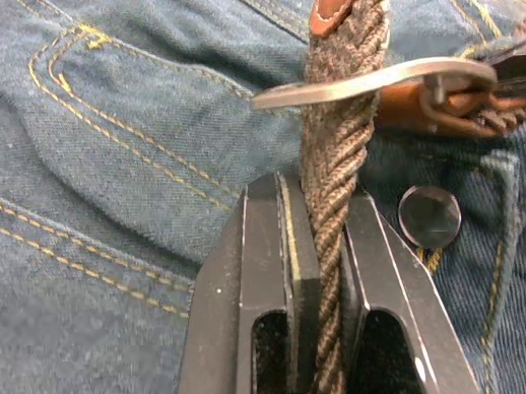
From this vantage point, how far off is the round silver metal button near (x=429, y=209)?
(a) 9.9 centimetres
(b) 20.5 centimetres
(a)
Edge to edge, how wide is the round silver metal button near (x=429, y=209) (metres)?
0.015 metres
